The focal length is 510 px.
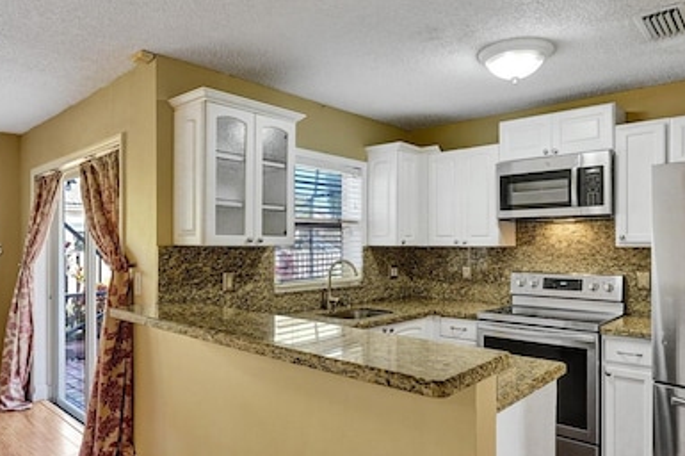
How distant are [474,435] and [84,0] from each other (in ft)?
7.84

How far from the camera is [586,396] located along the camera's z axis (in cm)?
309

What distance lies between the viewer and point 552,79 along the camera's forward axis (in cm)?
340

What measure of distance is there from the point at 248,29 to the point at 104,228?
1622 mm

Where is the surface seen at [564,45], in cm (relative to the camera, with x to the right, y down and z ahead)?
(122, -99, 284)

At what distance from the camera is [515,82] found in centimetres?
345

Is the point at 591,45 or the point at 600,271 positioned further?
the point at 600,271

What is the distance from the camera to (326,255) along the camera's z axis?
421 cm

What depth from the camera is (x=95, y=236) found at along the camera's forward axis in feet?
11.0

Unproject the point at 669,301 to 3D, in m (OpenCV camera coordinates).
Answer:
(1.73, 0.39, 2.67)

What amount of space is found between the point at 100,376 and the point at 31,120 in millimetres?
2624

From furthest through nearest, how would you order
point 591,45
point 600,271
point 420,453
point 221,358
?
point 600,271
point 591,45
point 221,358
point 420,453

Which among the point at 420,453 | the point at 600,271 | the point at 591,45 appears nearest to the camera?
the point at 420,453

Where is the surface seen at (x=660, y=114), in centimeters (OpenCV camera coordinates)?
(216, -76, 350)

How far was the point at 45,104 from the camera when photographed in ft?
12.9

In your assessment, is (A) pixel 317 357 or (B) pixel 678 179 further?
(B) pixel 678 179

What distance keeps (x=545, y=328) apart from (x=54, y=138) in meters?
4.10

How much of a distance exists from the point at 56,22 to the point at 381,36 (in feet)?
5.28

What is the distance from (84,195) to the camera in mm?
3545

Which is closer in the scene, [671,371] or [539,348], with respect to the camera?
[671,371]

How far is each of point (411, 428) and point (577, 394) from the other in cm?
199

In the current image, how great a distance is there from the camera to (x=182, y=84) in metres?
3.07

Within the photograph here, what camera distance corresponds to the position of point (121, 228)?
10.6 ft
